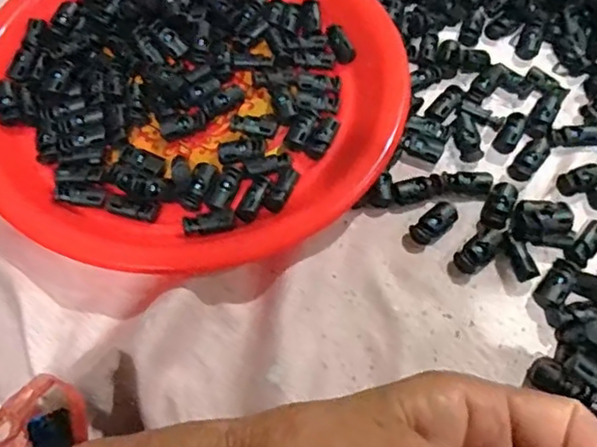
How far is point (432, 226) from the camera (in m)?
0.319
